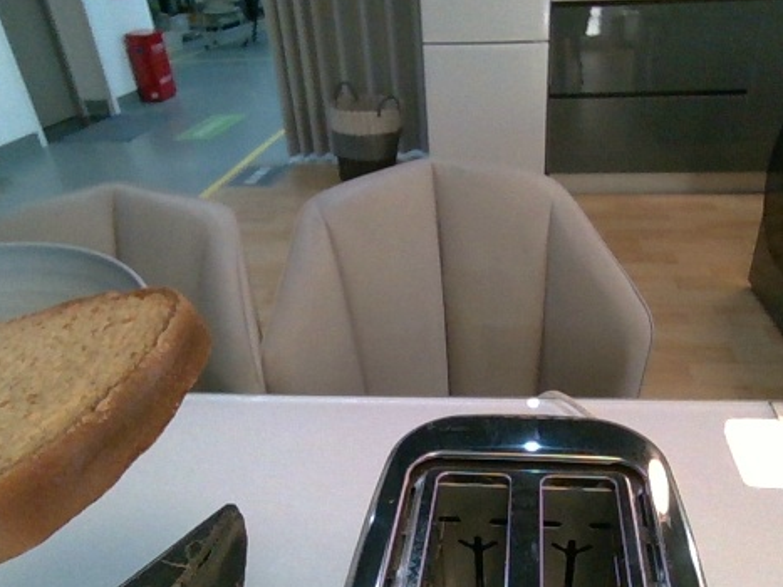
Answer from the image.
> Would the gripper still be short of the bread at (x=49, y=399) after advancing 50 millimetres in the direction it points? (yes/no)
Yes.
> left or right of the jaws: the bread at (x=49, y=399)
Left.
